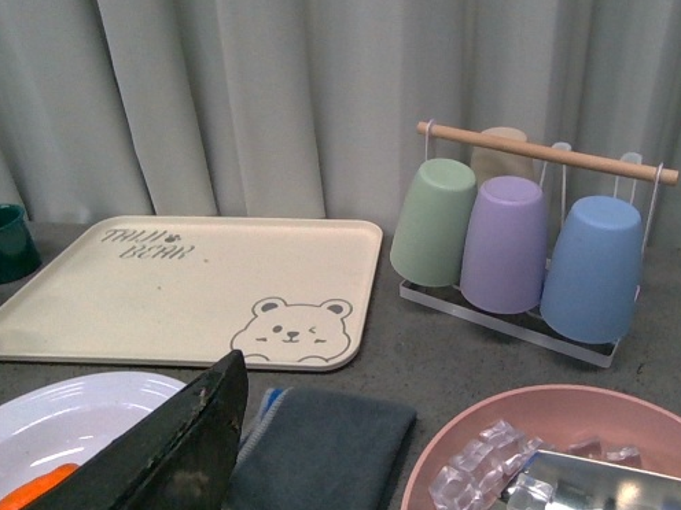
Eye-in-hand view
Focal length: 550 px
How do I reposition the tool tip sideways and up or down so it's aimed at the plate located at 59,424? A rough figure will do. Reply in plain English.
The planar move that aligns the end effector with the plate located at 59,424 is 29 centimetres left and 26 centimetres down.

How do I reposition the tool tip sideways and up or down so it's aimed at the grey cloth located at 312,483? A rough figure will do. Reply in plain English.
The planar move that aligns the end effector with the grey cloth located at 312,483 is 8 centimetres left and 27 centimetres down.

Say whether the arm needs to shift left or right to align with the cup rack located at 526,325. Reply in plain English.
Relative to my fingers, the cup rack located at 526,325 is on my right.

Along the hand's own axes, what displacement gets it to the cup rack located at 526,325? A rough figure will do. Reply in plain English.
Measured from the fingertips in the end effector's frame, the cup rack located at 526,325 lies 10 centimetres right, 27 centimetres down and 34 centimetres forward.

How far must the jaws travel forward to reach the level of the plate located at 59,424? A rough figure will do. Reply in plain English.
The fingertips would draw even with the plate located at 59,424 after a forward move of 22 centimetres.

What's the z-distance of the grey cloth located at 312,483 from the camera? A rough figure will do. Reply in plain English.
The camera is separated from the grey cloth located at 312,483 by 38 centimetres.

